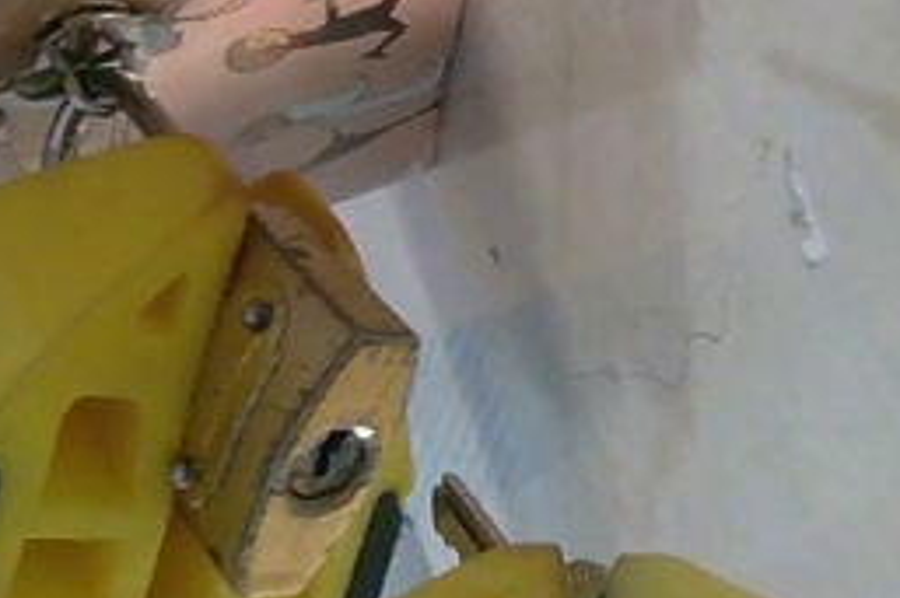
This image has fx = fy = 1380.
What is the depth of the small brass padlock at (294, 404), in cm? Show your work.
Actual size ≈ 1.9 cm
Opposite edges: (204, 374), (393, 437)
Apparent size = √((393 - 204)² + (437 - 374)²) = 199 px
Depth = focal length · actual size / apparent size = 1380 · 1.9 / 199 = 13.2 cm
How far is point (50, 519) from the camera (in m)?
0.126
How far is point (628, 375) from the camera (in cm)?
20.5
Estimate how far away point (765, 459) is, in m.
0.163
